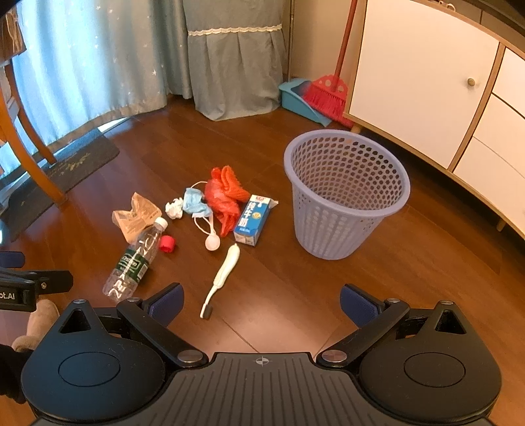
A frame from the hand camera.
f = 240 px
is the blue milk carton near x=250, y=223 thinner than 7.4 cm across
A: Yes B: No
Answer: A
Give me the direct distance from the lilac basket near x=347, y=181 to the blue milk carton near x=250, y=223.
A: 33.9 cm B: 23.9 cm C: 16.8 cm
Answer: B
